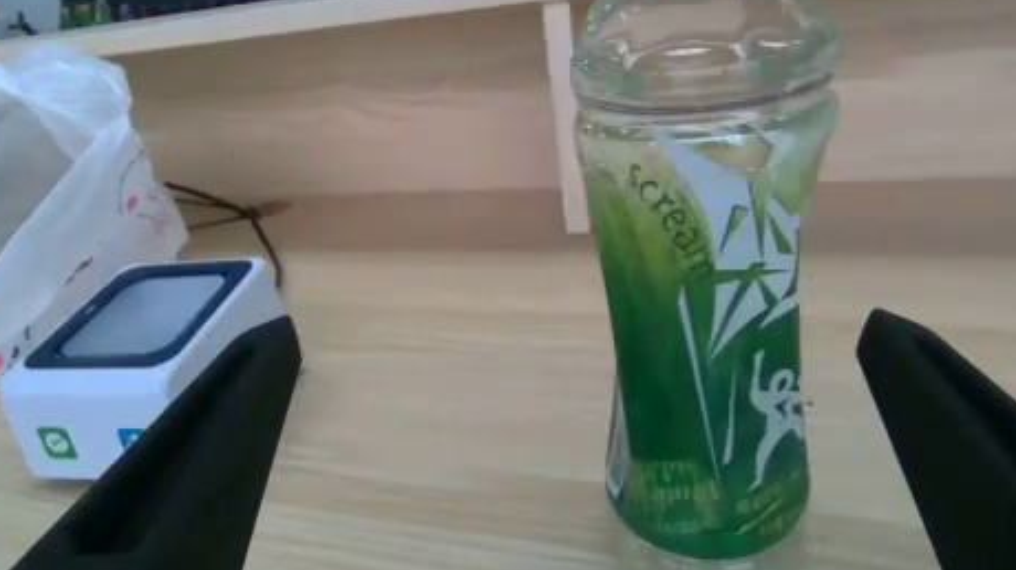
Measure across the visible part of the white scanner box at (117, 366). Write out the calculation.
Actual size ~ 13.9 cm
Opposite edges: (23, 449), (243, 258)
Apparent size = sqrt((243 - 23)**2 + (449 - 258)**2) = 291 px
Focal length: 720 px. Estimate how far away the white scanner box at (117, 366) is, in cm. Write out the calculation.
Depth = focal length * actual size / apparent size = 720 * 13.9 / 291 = 34.4 cm
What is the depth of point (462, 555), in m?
0.285
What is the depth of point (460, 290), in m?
0.479
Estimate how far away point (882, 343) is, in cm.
11.2
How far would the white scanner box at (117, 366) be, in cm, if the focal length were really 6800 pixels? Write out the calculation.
Depth = focal length * actual size / apparent size = 6800 * 13.9 / 291 = 324.8 cm
